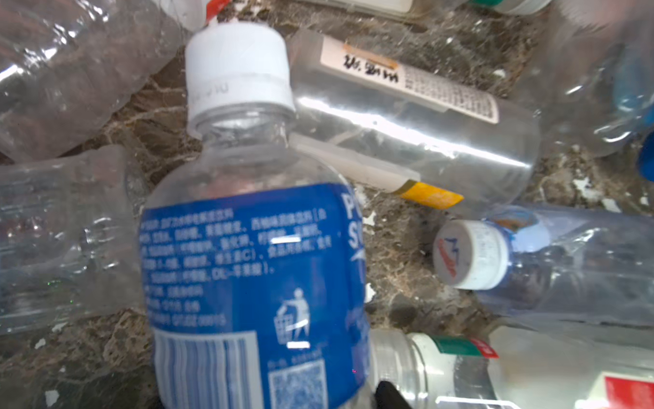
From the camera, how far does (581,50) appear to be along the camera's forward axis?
0.660 feet

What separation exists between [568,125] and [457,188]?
0.09m

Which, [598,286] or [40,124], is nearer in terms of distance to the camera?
[40,124]

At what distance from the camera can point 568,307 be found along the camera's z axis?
6.72 inches

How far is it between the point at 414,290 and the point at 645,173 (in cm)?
16.1

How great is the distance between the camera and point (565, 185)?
0.24 meters

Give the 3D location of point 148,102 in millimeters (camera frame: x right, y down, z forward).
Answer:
(-99, -52, 167)

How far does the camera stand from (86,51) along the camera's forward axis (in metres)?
0.12

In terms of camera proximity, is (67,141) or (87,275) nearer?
(87,275)

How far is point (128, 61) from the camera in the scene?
13.3cm

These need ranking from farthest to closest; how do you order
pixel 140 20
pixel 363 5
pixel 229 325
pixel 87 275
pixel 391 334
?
pixel 363 5 → pixel 391 334 → pixel 140 20 → pixel 87 275 → pixel 229 325

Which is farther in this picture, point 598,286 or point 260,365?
point 598,286

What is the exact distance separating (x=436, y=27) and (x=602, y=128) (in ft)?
0.36

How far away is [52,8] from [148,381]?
0.15 m

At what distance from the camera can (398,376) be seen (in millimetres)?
143

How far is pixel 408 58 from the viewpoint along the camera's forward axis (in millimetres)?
225

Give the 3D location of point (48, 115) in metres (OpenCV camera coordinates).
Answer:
(-0.111, -0.033, 0.114)

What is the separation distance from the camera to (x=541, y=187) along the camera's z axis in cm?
23.8

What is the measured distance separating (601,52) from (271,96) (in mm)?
197

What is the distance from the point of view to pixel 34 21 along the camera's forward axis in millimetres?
105

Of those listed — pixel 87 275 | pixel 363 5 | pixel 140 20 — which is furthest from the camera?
pixel 363 5

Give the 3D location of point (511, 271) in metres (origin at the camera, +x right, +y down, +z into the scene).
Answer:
(0.084, 0.029, 0.166)

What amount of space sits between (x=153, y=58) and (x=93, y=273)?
10.0 centimetres
